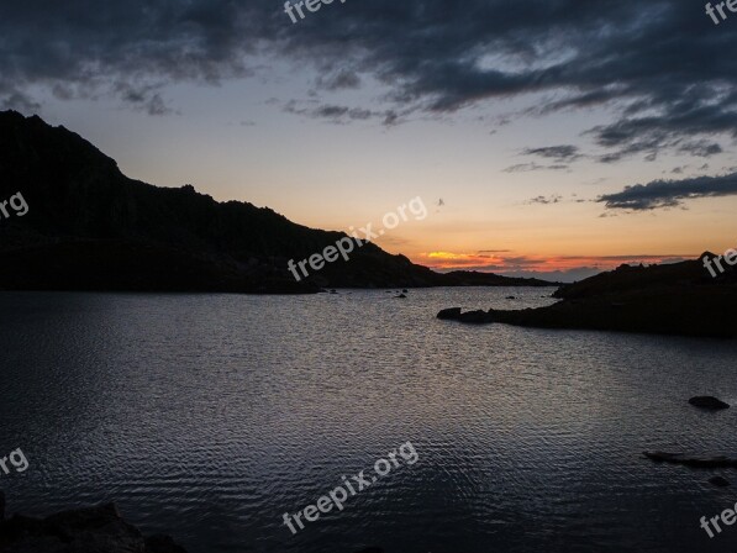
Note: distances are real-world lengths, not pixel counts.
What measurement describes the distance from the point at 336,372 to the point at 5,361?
35781 mm

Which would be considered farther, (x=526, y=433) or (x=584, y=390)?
(x=584, y=390)

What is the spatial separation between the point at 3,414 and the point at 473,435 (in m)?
32.9

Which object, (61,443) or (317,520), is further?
(61,443)

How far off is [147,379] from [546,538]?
4426 centimetres

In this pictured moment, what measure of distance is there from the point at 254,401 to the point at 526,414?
2193 cm

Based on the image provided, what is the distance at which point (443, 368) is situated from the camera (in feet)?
225

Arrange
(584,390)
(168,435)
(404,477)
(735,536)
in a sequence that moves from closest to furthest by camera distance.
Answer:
(735,536) → (404,477) → (168,435) → (584,390)

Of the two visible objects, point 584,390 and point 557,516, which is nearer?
point 557,516

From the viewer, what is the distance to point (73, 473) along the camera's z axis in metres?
30.1

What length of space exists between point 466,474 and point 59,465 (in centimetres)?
2176

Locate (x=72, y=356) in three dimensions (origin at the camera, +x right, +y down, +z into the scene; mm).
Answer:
(-35679, 9687, 70320)

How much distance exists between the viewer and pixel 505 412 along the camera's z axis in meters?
44.8

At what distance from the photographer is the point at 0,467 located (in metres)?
30.8

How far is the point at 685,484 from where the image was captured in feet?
96.2

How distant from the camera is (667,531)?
2421cm

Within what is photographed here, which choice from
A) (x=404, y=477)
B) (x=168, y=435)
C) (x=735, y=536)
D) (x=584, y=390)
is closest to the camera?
(x=735, y=536)

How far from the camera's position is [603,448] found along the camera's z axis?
116ft

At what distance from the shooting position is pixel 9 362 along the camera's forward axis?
6281 centimetres

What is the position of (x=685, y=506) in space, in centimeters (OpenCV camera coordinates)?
(1493, 1086, 2657)

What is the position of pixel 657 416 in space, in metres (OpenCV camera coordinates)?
(22.41, 10.92, 43.88)

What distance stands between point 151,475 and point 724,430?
37.3 metres

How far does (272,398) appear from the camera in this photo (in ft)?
162
